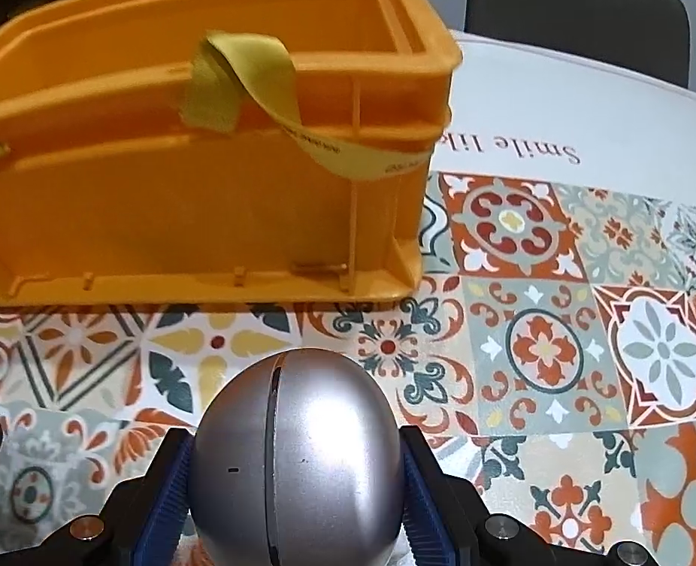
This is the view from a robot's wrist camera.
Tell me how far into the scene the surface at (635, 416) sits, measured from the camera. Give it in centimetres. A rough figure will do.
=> 22cm
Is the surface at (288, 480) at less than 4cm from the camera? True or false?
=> false
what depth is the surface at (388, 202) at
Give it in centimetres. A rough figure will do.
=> 21cm
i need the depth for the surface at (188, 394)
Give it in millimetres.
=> 226mm
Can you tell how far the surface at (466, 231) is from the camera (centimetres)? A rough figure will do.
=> 30cm
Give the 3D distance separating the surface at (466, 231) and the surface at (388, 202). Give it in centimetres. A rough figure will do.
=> 11cm
